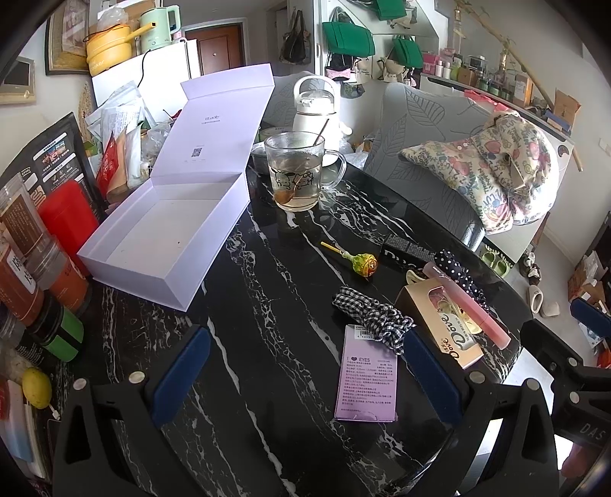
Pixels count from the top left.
In this image, is point (x=247, y=300) over 0.1 m away from the camera? Reply YES or NO. YES
Can you see whether point (x=179, y=392) or point (x=359, y=249) is farther from the camera? Tell me briefly. Point (x=359, y=249) is further away.
How much farther from the camera is point (x=201, y=91) than point (x=269, y=380)? Report lengths in m. Tell me briefly. The gap is 0.21 m.
Which is closer: point (x=455, y=148), point (x=290, y=61)? Tell me briefly. The closer one is point (x=455, y=148).
How far from point (x=359, y=249) is point (x=455, y=148)? Report lengths in m. Tell me briefly. Straight line: 0.34 m.
Report the point-to-point distance between point (x=179, y=392) and point (x=247, y=300). Report lengths in m. Tell me briefly. Close to 0.18 m.
